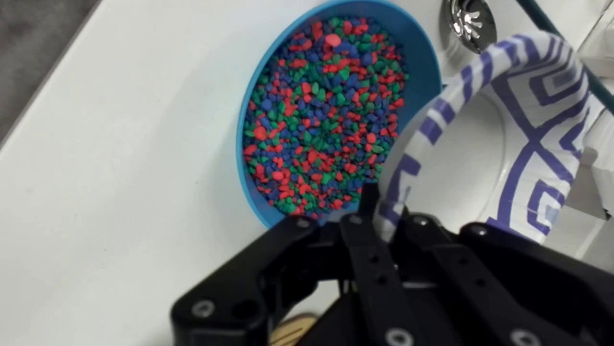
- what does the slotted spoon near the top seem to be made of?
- shiny metal
- ok so the spot seen at (120, 168) and the blue bowl seen at (421, 72), which one is further away from the camera in this shot
- the blue bowl
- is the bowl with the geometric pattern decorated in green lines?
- no, the lines are blue-purple
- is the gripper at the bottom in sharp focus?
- no, it's a bit blurry
